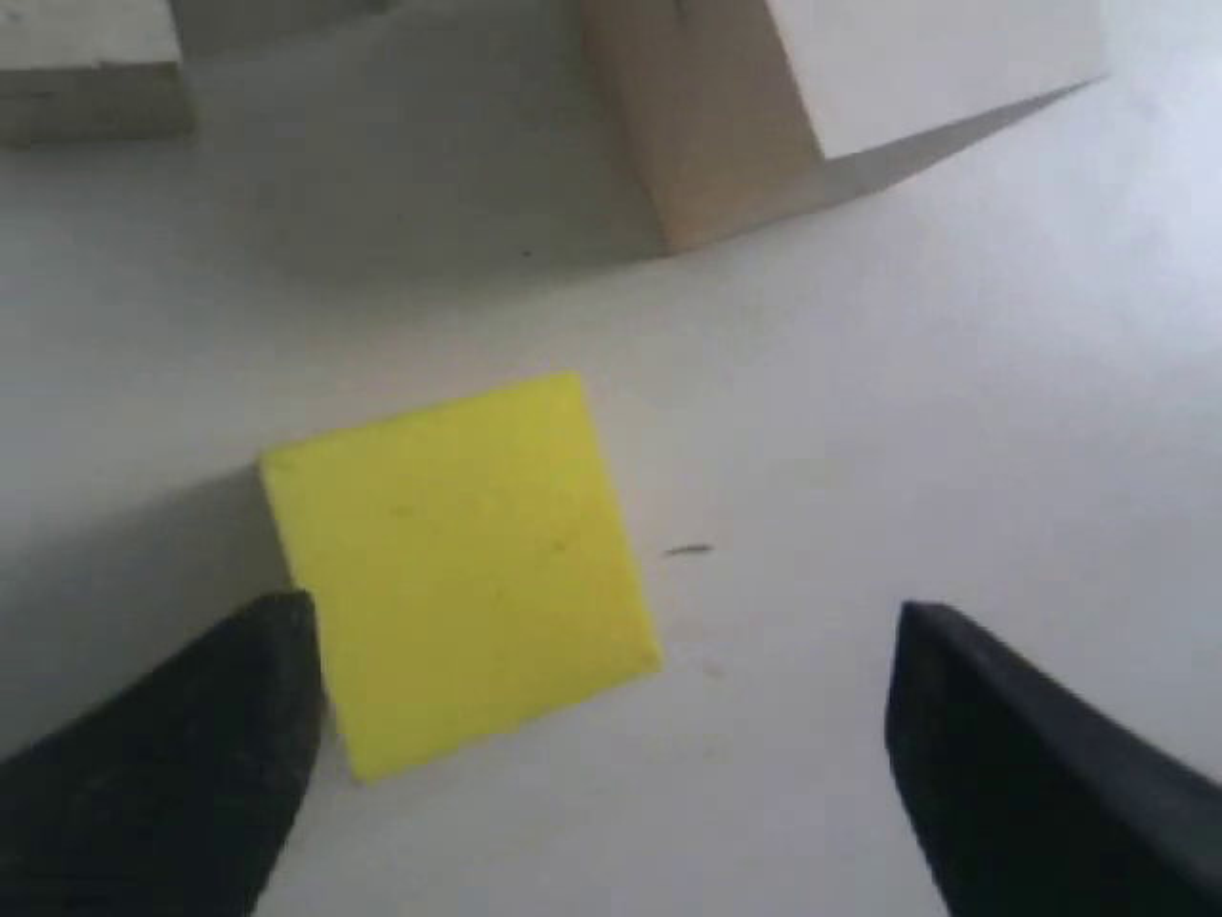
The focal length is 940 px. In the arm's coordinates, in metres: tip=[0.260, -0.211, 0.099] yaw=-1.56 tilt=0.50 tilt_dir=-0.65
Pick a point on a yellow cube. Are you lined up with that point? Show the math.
Yellow cube: pixel (451, 533)
Spot straight below the gripper: (521, 599)
Offset right in the image ≈ -0.013 m
Offset up in the image ≈ 0.012 m
Image right, in the arm's axes = (cos(yaw), sin(yaw)) = (cos(-1.56), sin(-1.56)) = (0.011, -1.000)
Image up, in the arm's axes = (-sin(yaw), cos(yaw)) = (1.000, 0.011)
Move = offset right × image right + offset up × image up = -0.013 × (0.011, -1.000) + 0.012 × (1.000, 0.011) = (0.012, 0.013) m
Target = tip + move = (0.260, -0.211) + (0.012, 0.013) = (0.272, -0.198) m
Distance to move = √(0.012² + 0.013²) = 0.018 m
Lined up (within 0.02 m)? 0.018 < 0.02, so yes
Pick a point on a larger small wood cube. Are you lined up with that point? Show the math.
Larger small wood cube: pixel (770, 109)
Spot straight below the gripper: (521, 599)
Offset right in the image ≈ 0.051 m
Offset up in the image ≈ 0.095 m
Image right, in the arm's axes = (cos(yaw), sin(yaw)) = (cos(-1.56), sin(-1.56)) = (0.011, -1.000)
Image up, in the arm's axes = (-sin(yaw), cos(yaw)) = (1.000, 0.011)
Move = offset right × image right + offset up × image up = 0.051 × (0.011, -1.000) + 0.095 × (1.000, 0.011) = (0.096, -0.050) m
Target = tip + move = (0.260, -0.211) + (0.096, -0.050) = (0.356, -0.261) m
Distance to move = √(0.096² + (-0.050)²) = 0.108 m
Lined up (within 0.02 m)? 0.108 ≥ 0.02, so no
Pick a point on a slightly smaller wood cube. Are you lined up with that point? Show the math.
Slightly smaller wood cube: pixel (90, 67)
Spot straight below the gripper: (521, 599)
Offset right in the image ≈ -0.076 m
Offset up in the image ≈ 0.098 m
Image right, in the arm's axes = (cos(yaw), sin(yaw)) = (cos(-1.56), sin(-1.56)) = (0.011, -1.000)
Image up, in the arm's axes = (-sin(yaw), cos(yaw)) = (1.000, 0.011)
Move = offset right × image right + offset up × image up = -0.076 × (0.011, -1.000) + 0.098 × (1.000, 0.011) = (0.097, 0.077) m
Target = tip + move = (0.260, -0.211) + (0.097, 0.077) = (0.357, -0.134) m
Distance to move = √(0.097² + 0.077²) = 0.124 m
Lined up (within 0.02 m)? 0.124 ≥ 0.02, so no
